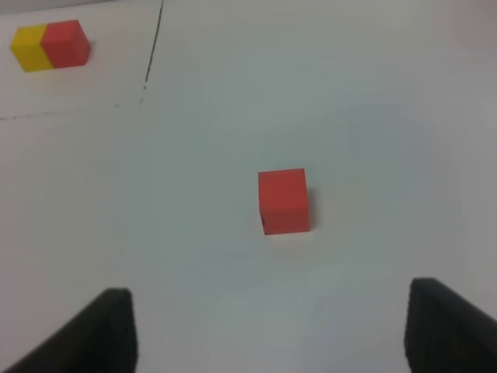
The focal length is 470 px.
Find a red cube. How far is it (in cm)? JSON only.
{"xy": [284, 201], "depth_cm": 36.7}
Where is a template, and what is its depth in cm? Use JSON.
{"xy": [50, 45], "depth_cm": 53.5}
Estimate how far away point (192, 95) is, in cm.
51.6
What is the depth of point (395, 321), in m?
0.339
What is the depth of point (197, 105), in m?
0.504
